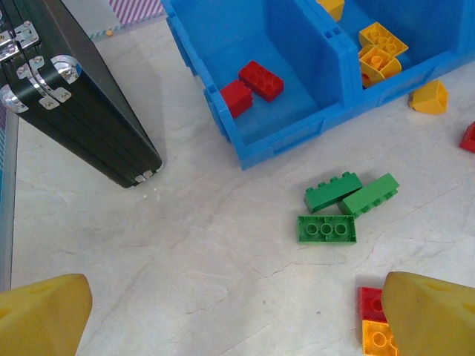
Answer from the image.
Input: The black case located at (58,84) vs. the red lego located at (264,83): which is closer to the gripper fingertips?
1. the black case
2. the red lego
Output: 1.
Input: up or down in the image to move the gripper toward the small orange-yellow studded plastic brick located at (378,340)?
1. down
2. up
Output: 1.
Input: Using the small orange-yellow studded plastic brick located at (378,340) as the anchor, say whether the red lego located at (264,83) is right or left of it in the image.
1. left
2. right
Output: 1.
Input: where is the small orange-yellow studded plastic brick located at (378,340) relative to the green lego located at (322,196) in camera left/right, up/down, forward/back terms?
1. 0.04 metres left, 0.14 metres down and 0.05 metres back
2. 0.04 metres right, 0.14 metres up and 0.05 metres back
3. 0.04 metres right, 0.14 metres down and 0.05 metres back
4. 0.04 metres left, 0.14 metres up and 0.05 metres back
Output: 3.
